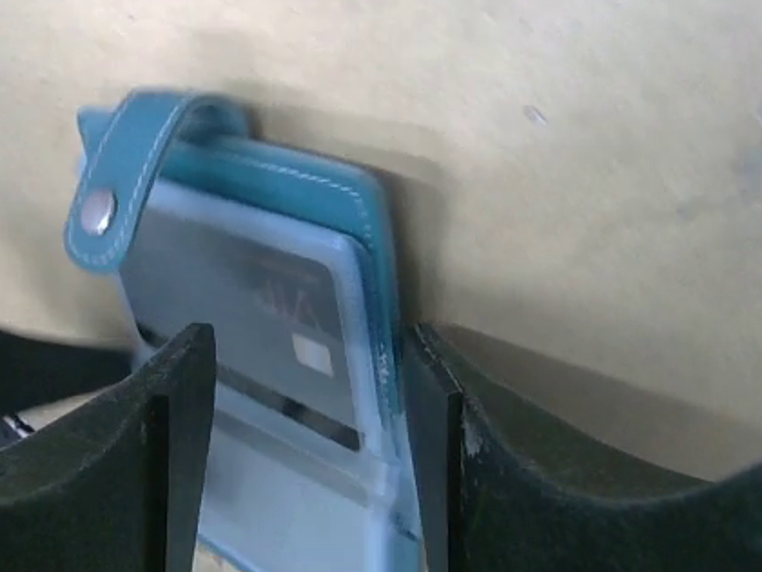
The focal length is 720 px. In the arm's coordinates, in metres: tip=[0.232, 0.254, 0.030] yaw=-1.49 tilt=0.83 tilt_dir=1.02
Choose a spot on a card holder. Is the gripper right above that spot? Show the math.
Card holder: pixel (222, 227)
Going straight down, the gripper lands at: (326, 324)
Gap right in the image: about -0.028 m
Gap up in the image: about 0.015 m
Image right, in the arm's axes = (cos(yaw), sin(yaw)) = (cos(-1.49), sin(-1.49)) = (0.081, -0.997)
Image up, in the arm's axes = (-sin(yaw), cos(yaw)) = (0.997, 0.081)
Move = gap right * image right + gap up * image up = -0.028 * (0.081, -0.997) + 0.015 * (0.997, 0.081) = (0.013, 0.029) m
Goal = tip + move = (0.232, 0.254) + (0.013, 0.029) = (0.245, 0.283) m
Length of the move = sqrt(0.013^2 + 0.029^2) = 0.032 m
Lined up (within 0.02 m)? 0.032 >= 0.02, so no
